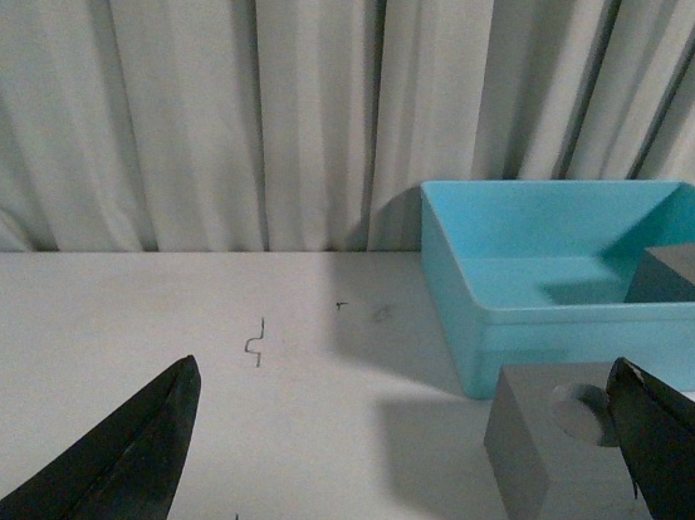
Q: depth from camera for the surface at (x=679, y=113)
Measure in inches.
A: 21.2 in.
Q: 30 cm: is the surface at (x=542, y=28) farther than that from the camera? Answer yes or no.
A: Yes.
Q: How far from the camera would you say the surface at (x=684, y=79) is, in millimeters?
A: 525 mm.
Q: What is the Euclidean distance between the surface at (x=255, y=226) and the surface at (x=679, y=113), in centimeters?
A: 48.8 cm.
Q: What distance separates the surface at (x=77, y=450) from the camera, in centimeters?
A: 7.2 cm.
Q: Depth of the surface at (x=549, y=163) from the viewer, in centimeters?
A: 56.7 cm.
